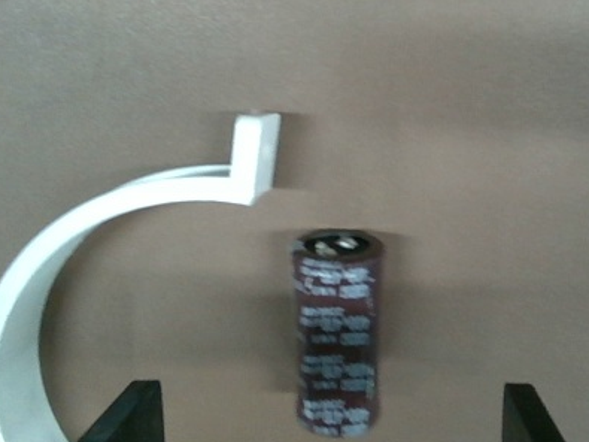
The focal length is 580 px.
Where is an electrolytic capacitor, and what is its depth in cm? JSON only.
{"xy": [337, 332], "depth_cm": 17.7}
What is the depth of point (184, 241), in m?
0.20
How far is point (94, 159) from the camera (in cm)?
19.1
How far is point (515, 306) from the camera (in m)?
0.20
